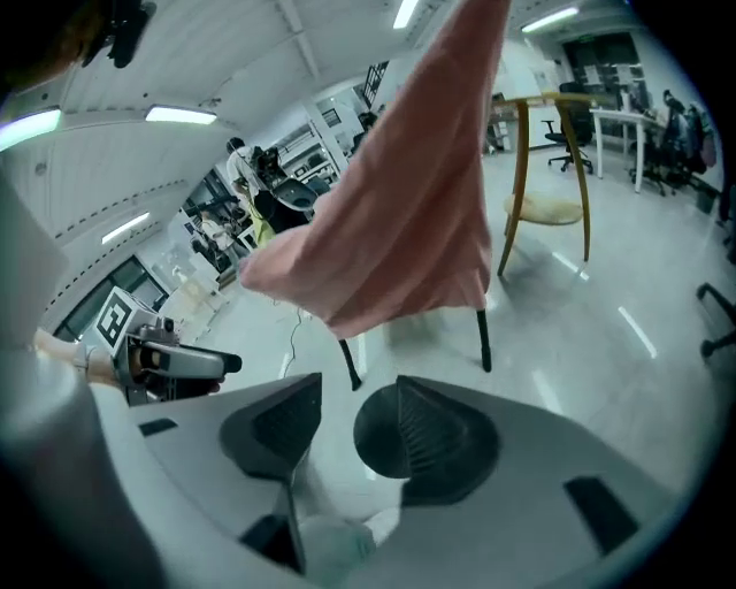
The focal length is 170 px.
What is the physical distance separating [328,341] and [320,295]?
2.039 ft

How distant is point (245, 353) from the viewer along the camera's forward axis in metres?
1.21

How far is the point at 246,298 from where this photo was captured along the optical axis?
221.1cm

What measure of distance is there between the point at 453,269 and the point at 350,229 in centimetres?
20.3

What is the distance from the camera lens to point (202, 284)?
229.1 centimetres

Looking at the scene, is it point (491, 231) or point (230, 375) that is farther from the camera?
point (230, 375)

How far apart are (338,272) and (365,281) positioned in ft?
0.20

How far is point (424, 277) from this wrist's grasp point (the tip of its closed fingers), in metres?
0.26

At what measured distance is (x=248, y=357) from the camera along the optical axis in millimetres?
1151

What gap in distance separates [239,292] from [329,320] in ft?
9.77

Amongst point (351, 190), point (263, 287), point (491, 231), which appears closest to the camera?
point (351, 190)

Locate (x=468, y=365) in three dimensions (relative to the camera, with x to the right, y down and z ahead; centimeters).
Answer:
(37.5, 24.1, 51.6)

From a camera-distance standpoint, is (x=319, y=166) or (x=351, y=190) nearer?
(x=351, y=190)

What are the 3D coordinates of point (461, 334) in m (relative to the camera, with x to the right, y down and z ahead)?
(0.395, 0.151, 0.605)

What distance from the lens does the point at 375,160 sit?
0.16 metres

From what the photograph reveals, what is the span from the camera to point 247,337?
1381 millimetres

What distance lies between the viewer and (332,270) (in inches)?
11.05

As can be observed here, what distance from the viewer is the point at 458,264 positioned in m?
0.28

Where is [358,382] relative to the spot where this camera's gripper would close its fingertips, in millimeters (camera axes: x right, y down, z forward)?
(4, 291, 536)

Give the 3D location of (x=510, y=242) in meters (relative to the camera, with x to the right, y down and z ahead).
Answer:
(0.630, -0.221, 0.577)

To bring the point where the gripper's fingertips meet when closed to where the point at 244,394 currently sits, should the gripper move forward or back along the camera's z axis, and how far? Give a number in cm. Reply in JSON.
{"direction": "back", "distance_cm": 4.8}

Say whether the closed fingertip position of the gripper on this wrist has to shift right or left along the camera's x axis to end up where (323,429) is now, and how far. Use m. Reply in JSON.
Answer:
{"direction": "left", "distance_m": 0.130}

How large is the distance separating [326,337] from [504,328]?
32.90 inches

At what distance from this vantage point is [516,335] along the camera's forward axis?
490 millimetres

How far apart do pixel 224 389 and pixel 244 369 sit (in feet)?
0.79

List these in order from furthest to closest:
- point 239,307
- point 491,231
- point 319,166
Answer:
point 319,166, point 239,307, point 491,231

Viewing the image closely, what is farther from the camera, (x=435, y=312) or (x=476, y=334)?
(x=435, y=312)
